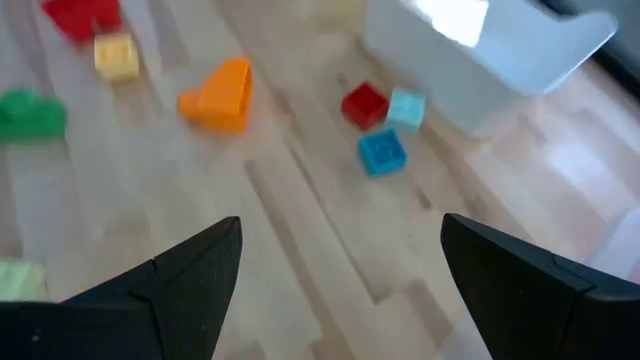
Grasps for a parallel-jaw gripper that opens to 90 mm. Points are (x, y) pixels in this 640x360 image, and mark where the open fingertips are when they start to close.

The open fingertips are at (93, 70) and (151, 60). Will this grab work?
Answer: Yes

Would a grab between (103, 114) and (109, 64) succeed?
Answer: No

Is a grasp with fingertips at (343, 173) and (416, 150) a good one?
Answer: Yes

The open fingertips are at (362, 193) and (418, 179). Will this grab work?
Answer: No

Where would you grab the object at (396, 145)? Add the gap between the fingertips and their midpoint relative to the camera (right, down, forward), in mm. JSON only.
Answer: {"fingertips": [[342, 168], [413, 147]], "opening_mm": 70, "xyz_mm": [54, -18, 292]}

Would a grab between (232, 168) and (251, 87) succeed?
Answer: No

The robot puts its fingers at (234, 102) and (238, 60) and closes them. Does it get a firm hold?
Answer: No

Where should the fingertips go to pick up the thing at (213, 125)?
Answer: [[170, 113], [264, 87]]

